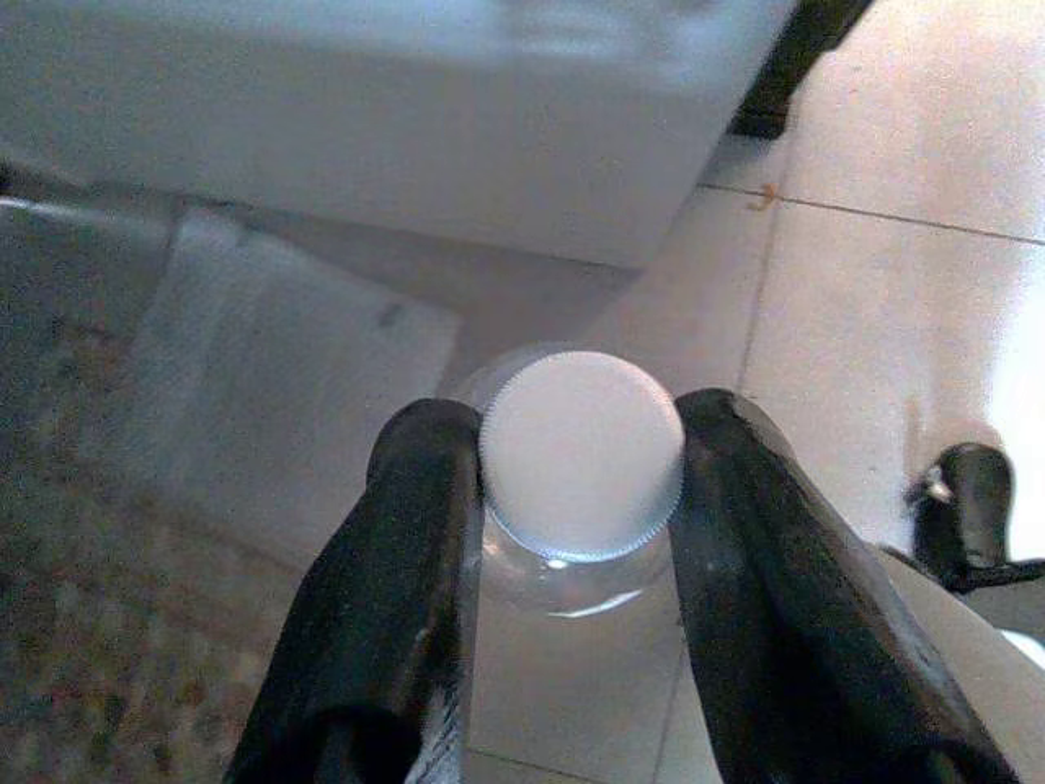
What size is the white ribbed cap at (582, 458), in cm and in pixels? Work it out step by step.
True size ≈ 2.8 cm
Opposite edges: (582, 351), (582, 561)
Size in pixels = 561 - 351 = 210 px
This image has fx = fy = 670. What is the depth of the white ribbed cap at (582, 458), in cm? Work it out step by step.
Distance from the camera = focal length × true size / size in pixels = 670 × 2.8 / 210 = 8.9 cm
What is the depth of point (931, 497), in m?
0.582
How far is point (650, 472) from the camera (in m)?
0.089
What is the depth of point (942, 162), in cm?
59.2
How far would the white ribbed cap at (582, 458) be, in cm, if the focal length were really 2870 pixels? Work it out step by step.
Distance from the camera = focal length × true size / size in pixels = 2870 × 2.8 / 210 = 38.3 cm
